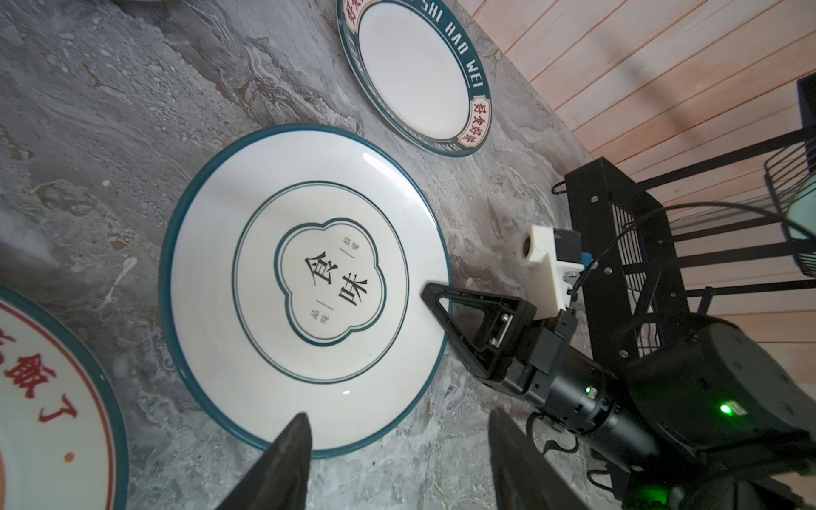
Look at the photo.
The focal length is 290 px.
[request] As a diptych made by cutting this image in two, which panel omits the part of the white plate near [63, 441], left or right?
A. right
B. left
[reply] A
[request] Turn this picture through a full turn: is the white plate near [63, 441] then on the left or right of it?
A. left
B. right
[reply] A
